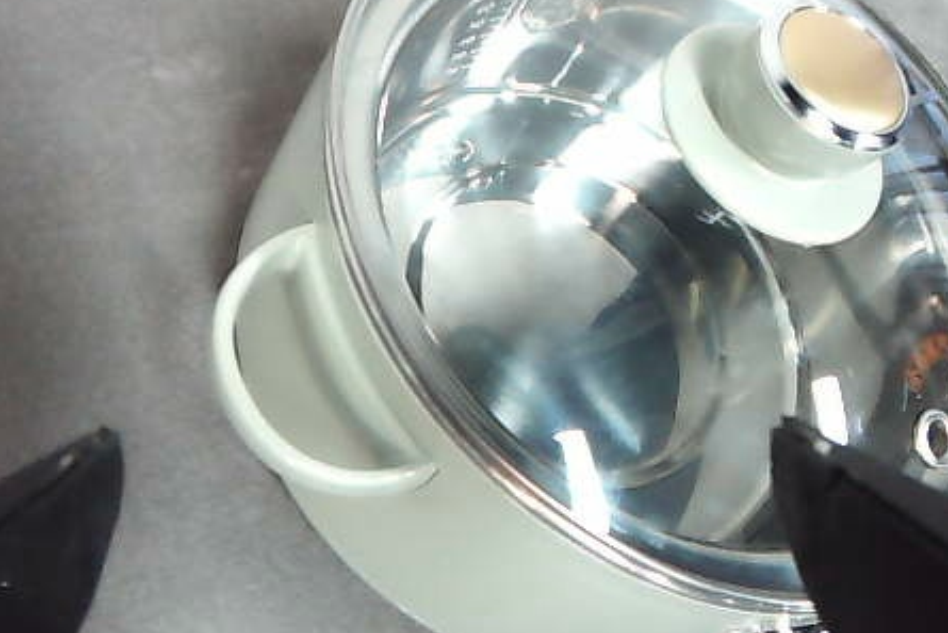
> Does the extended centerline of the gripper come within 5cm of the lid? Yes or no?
No.
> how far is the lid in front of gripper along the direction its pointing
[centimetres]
Around 27.7cm to go.
